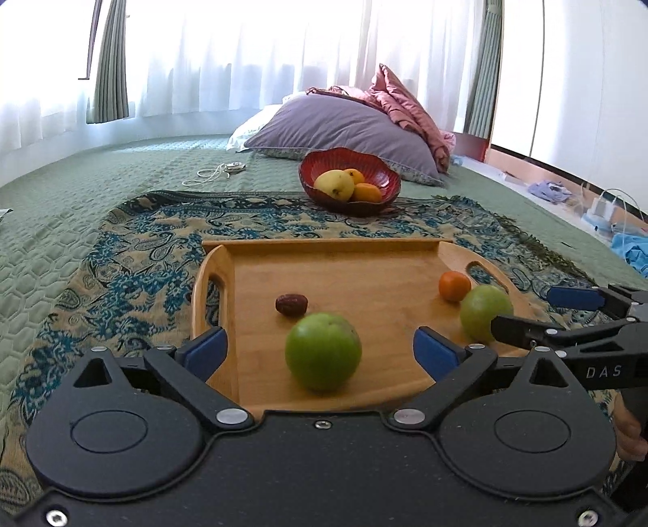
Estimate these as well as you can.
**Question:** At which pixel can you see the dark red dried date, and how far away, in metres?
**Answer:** 290,304, 0.284 meters

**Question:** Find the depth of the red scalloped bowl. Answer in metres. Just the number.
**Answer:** 0.675

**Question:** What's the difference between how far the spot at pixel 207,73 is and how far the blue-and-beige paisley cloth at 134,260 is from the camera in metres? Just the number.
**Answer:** 0.983

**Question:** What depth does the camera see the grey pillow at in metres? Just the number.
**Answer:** 0.961

